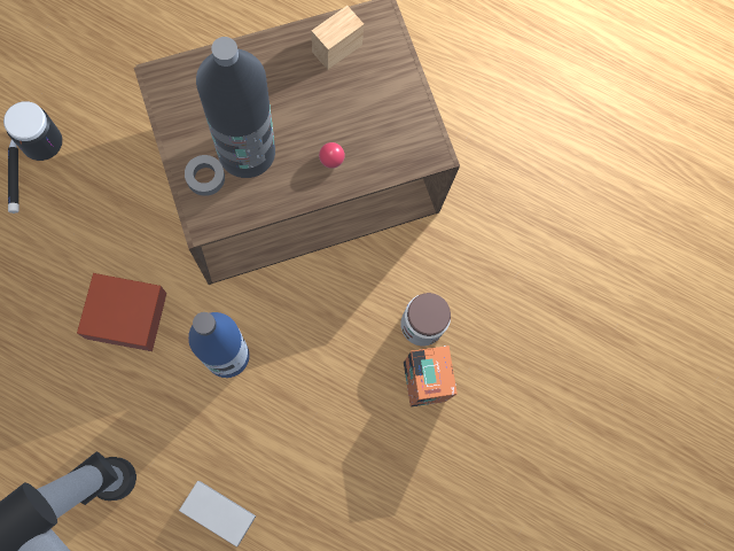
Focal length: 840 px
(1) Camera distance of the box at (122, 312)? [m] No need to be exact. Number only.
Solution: 1.4
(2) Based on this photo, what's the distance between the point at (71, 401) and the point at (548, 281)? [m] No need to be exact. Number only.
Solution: 0.8
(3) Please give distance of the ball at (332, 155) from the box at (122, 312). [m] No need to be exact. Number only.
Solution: 0.4
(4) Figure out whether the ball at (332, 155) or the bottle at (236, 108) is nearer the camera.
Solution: bottle
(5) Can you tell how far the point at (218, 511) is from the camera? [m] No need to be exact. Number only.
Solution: 1.3
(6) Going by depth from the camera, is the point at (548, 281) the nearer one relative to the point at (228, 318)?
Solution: Nope
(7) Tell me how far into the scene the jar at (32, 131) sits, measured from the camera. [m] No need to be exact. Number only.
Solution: 1.4
